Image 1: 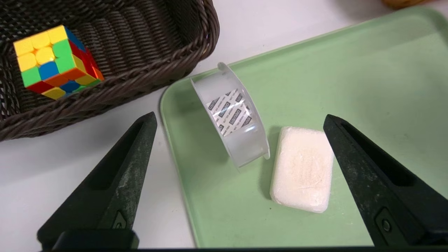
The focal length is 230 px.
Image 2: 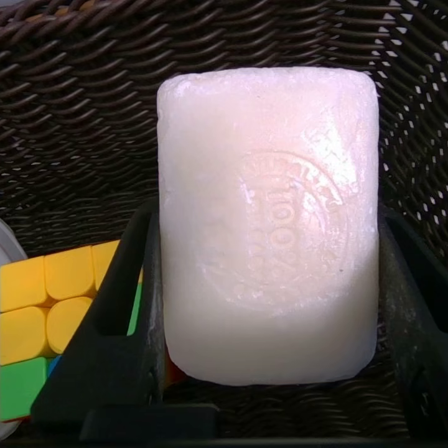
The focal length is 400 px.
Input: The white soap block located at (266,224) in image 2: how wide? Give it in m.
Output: 0.061 m.
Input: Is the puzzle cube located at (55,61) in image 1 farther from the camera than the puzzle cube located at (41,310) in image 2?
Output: Yep.
